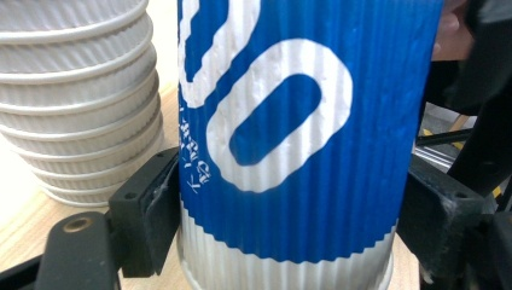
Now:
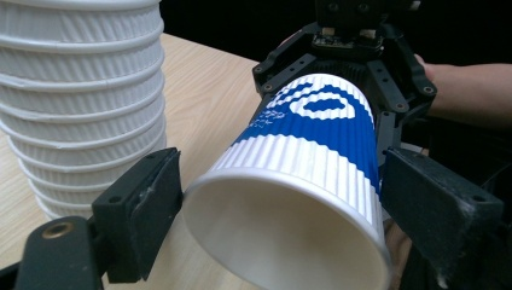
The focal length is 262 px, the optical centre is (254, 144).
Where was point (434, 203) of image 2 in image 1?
on the gripper
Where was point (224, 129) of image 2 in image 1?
hidden
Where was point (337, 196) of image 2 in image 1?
moved
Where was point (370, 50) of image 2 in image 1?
out of view
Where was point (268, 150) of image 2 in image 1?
moved
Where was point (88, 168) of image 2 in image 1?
[28, 78]
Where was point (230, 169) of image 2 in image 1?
moved
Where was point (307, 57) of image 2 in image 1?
out of view
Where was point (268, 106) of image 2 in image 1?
moved
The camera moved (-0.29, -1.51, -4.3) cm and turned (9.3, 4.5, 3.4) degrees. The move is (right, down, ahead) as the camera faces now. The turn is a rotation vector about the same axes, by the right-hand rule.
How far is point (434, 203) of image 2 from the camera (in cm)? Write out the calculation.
Same point in image 1: it moves with the camera, so can't triangulate
Estimated depth ≈ 6.5 cm
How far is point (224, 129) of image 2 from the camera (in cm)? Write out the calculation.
Same point in image 1: hidden, so can't triangulate
Estimated depth ≈ 33.2 cm
